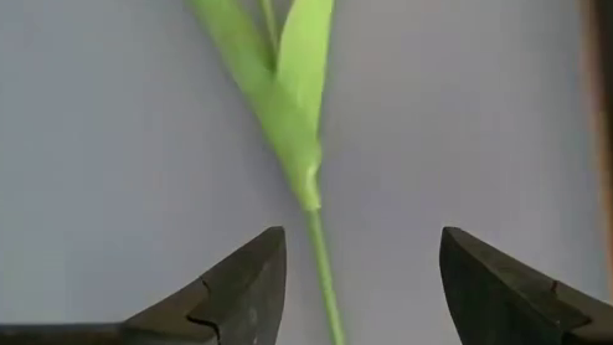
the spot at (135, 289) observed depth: 6.6 inches
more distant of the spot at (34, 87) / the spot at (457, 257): The spot at (34, 87)
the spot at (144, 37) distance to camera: 6.3 inches
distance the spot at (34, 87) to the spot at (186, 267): 3.7 inches
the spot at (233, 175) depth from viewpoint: 6.4 inches
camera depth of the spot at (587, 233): 6.3 inches
